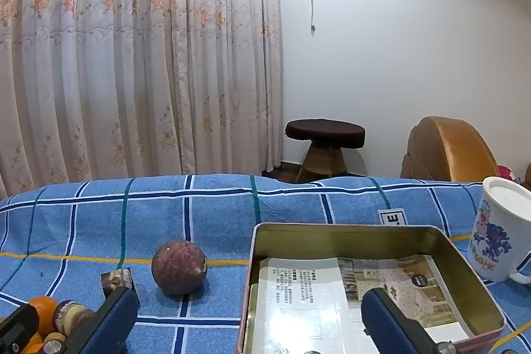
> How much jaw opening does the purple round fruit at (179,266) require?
Edge to edge, the purple round fruit at (179,266) spans 4.9 cm.
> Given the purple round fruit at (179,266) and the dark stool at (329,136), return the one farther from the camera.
Between the purple round fruit at (179,266) and the dark stool at (329,136), the greater distance from the camera belongs to the dark stool.
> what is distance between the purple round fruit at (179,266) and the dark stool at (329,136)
The estimated distance from the dark stool at (329,136) to the purple round fruit at (179,266) is 178.4 cm.
